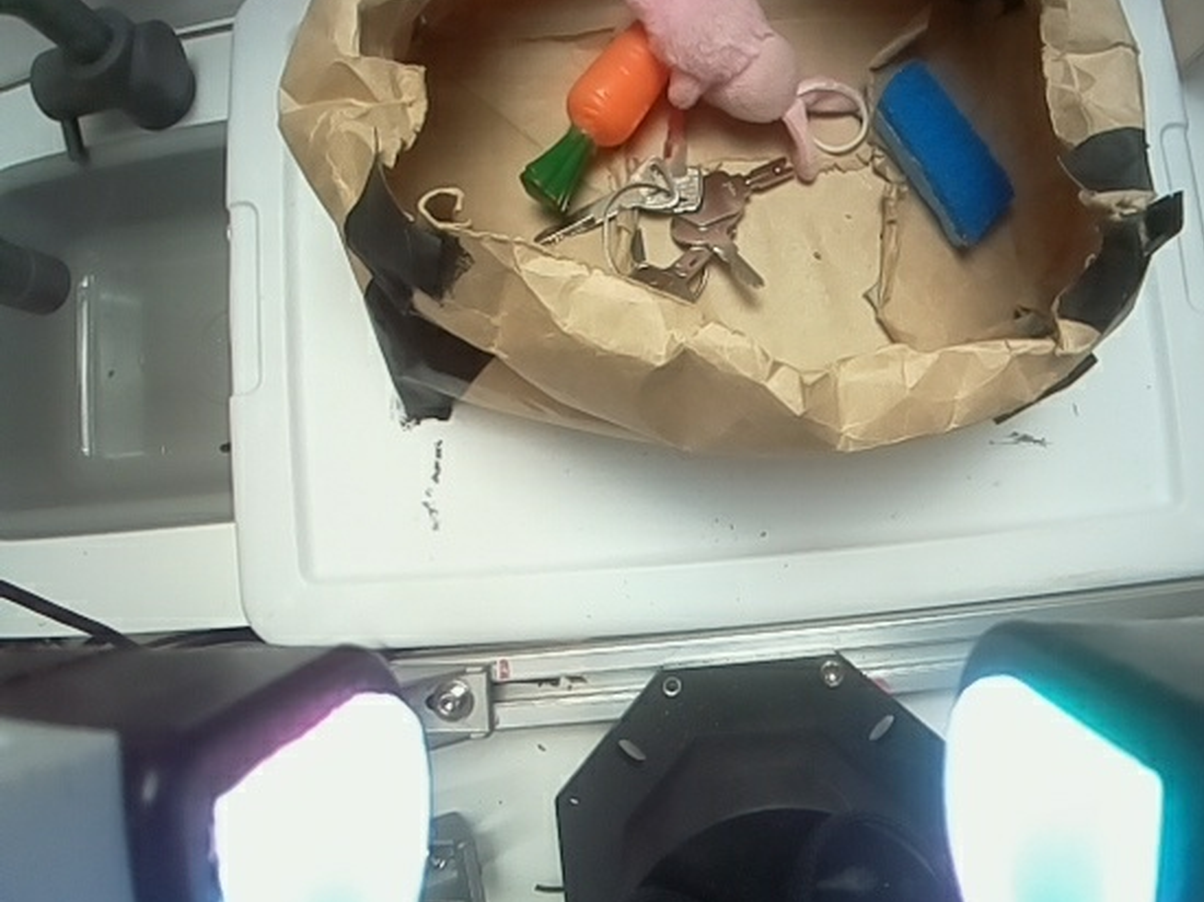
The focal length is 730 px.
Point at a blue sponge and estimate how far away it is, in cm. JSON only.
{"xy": [946, 149], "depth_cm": 27.4}
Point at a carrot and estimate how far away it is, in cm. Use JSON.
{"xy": [603, 97], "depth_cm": 27.7}
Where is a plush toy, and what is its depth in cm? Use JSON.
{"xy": [705, 31], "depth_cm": 25.7}
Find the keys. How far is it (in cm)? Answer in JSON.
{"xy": [668, 217], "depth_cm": 29.8}
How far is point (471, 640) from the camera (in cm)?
28.5
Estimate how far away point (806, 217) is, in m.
0.299
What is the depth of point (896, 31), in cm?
29.3
